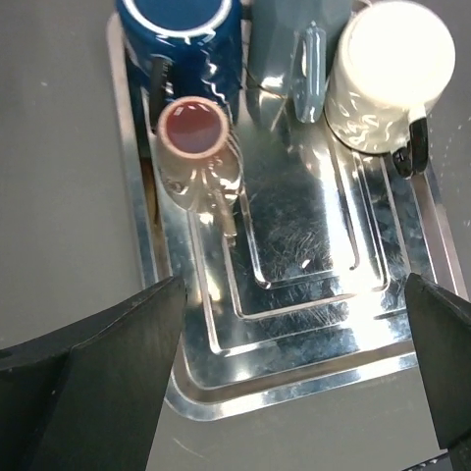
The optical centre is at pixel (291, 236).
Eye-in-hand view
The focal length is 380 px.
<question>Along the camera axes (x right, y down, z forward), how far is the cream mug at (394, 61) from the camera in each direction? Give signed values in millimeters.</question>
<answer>71, -121, 263</answer>
